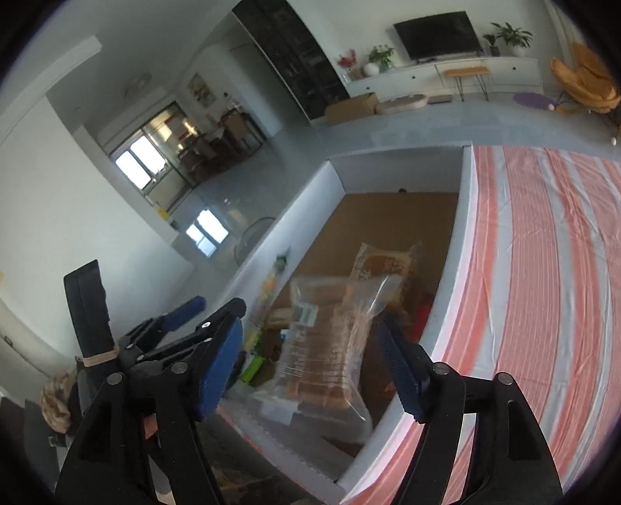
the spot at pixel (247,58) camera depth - 3.140 metres
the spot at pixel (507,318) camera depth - 0.201 metres
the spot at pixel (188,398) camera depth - 0.062 metres
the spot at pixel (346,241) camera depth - 0.434 metres
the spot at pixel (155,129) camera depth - 3.640 metres
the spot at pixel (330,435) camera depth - 0.225 metres
